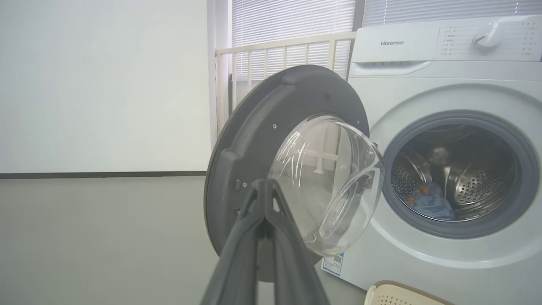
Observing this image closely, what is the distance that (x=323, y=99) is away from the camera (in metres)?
0.357

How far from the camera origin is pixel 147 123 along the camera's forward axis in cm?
141.9

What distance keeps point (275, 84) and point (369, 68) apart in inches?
13.58

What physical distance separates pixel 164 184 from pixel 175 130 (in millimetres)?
389

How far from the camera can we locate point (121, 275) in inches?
26.94

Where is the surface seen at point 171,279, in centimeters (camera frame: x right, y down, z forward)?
(-33.8, 44.7, 68.6)

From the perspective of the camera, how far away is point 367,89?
0.512 m

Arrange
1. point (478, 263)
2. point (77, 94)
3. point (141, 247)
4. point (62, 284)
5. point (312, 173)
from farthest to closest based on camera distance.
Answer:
point (77, 94)
point (141, 247)
point (62, 284)
point (478, 263)
point (312, 173)

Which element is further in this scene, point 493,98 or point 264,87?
point 493,98

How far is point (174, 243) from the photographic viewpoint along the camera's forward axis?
0.860 m

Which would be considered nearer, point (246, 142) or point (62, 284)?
point (246, 142)

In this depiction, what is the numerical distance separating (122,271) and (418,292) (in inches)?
36.67

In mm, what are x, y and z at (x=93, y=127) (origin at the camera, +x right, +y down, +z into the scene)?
(-1201, -144, 1349)

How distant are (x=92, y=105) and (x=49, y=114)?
0.279 meters

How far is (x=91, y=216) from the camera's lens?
1.005 meters

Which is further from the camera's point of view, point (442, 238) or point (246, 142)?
point (442, 238)

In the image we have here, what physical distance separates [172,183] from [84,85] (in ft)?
2.777

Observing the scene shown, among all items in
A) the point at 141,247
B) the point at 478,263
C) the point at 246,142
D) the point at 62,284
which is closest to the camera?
the point at 246,142

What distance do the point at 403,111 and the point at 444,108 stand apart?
3.16 inches

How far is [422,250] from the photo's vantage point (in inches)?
20.82

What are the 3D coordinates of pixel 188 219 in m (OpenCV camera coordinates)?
(-0.414, 0.358, 1.027)

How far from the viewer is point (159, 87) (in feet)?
4.478

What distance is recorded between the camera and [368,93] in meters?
0.512
